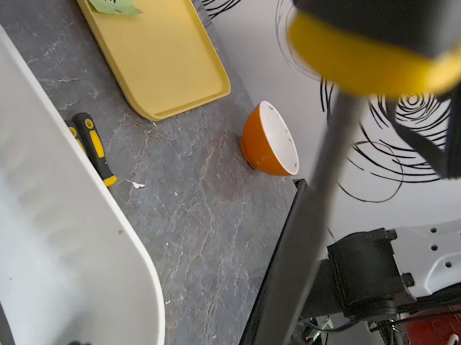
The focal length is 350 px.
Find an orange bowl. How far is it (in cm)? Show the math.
Location: (277, 162)
Edges: (252, 112), (280, 175)
Apparent size = √((280 - 252)² + (175 - 112)²) = 69 px
Actual size ≈ 9.9 cm
Distance = focal length × actual size / apparent size = 350 × 9.9 / 69 = 50.2 cm
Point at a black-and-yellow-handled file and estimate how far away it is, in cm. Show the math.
Location: (84, 119)
Edges: (76, 114), (116, 181)
Apparent size = √((116 - 76)² + (181 - 114)²) = 78 px
Actual size ≈ 6.1 cm
Distance = focal length × actual size / apparent size = 350 × 6.1 / 78 = 27.4 cm
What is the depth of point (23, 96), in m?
0.192
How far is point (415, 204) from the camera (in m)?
0.672
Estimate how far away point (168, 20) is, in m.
0.502
